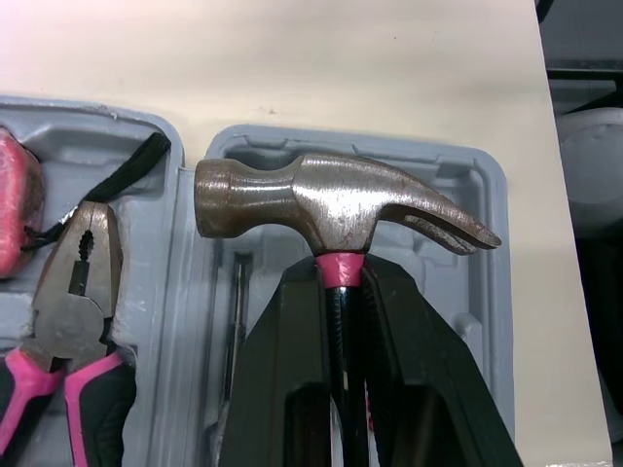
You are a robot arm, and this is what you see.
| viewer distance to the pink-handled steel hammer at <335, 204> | 4 in |
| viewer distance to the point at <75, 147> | 6 in |
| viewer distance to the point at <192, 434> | 5 in |
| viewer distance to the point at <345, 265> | 4 in |
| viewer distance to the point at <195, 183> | 4 in |
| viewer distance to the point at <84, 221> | 6 in |
